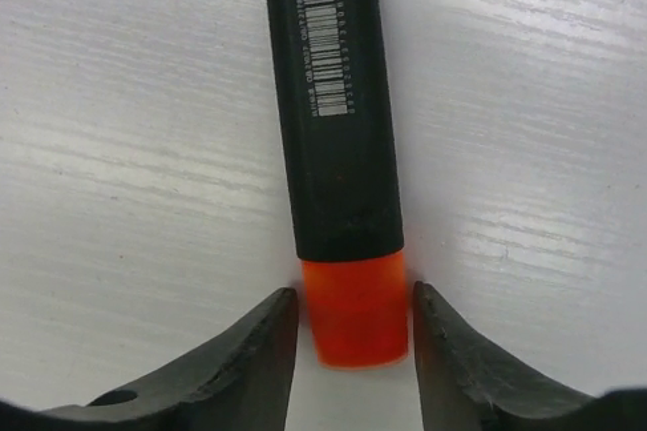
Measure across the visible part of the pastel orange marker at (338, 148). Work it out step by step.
Physical span ≈ 2.6 cm
Edges: (285, 154), (393, 142)
Span in pixels = sqrt((393 - 285)^2 + (154 - 142)^2) = 109 px
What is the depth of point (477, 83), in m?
0.130
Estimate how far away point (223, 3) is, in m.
0.123
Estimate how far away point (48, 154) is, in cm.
13.6
